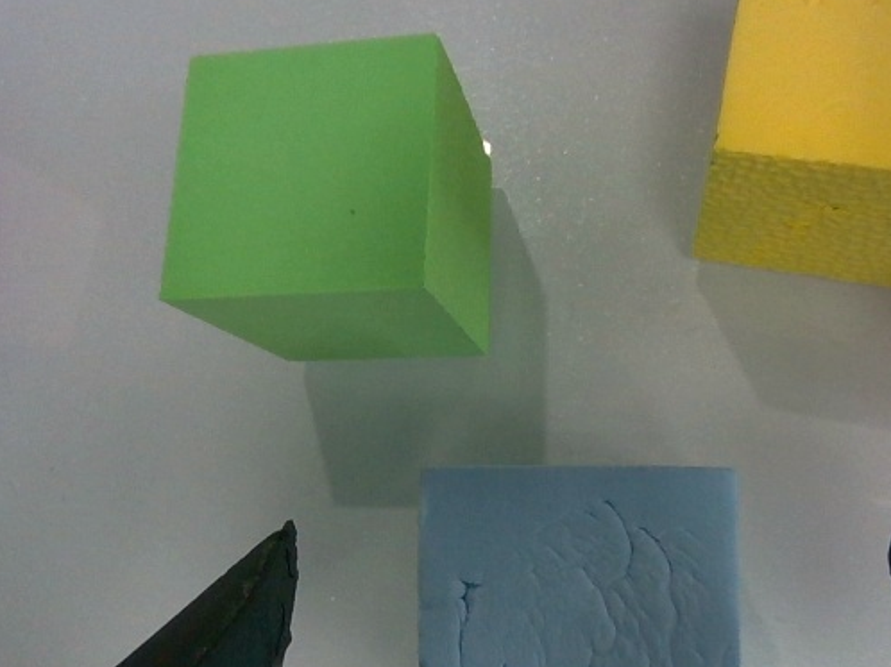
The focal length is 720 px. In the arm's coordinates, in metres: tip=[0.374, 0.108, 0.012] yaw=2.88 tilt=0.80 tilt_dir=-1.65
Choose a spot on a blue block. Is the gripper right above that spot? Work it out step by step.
Blue block: pixel (578, 623)
Spot straight below the gripper: (578, 547)
Error right in the image ≈ -0.001 m
Error up in the image ≈ -0.014 m
Image right, in the arm's axes = (cos(yaw), sin(yaw)) = (cos(2.88), sin(2.88)) = (-0.966, 0.259)
Image up, in the arm's axes = (-sin(yaw), cos(yaw)) = (-0.259, -0.966)
Move = error right × image right + error up × image up = -0.001 × (-0.966, 0.259) + (-0.014) × (-0.259, -0.966) = (0.005, 0.013) m
New position = tip + move = (0.374, 0.108) + (0.005, 0.013) = (0.379, 0.121) m
Distance to move = √(0.005² + 0.013²) = 0.014 m
Lined up (within 0.02 m)? 0.014 < 0.02, so yes
